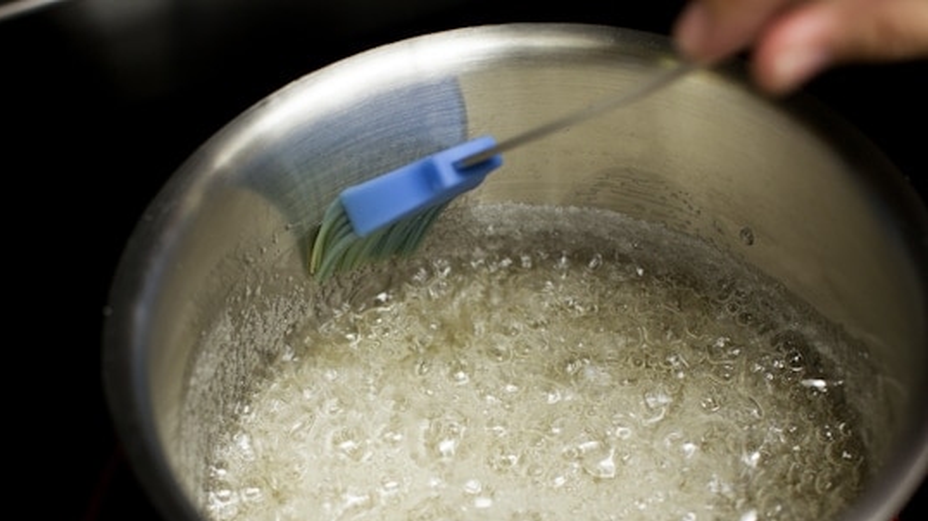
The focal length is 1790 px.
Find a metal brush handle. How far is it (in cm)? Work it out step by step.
Pixel: (587, 112)
Edges: (457, 166), (702, 64)
Size in pixels = √((702 - 457)² + (166 - 64)²) = 265 px
Actual size ≈ 6.4 cm
Distance from the camera = focal length × actual size / size in pixels = 1790 × 6.4 / 265 = 43.2 cm
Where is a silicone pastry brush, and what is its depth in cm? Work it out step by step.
Pixel: (432, 190)
Edges: (311, 252), (690, 62)
Size in pixels = √((690 - 311)² + (252 - 62)²) = 424 px
Actual size ≈ 11.1 cm
Distance from the camera = focal length × actual size / size in pixels = 1790 × 11.1 / 424 = 46.9 cm
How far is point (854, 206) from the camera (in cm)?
44.3
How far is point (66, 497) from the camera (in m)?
0.493
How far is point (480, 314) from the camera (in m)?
0.514
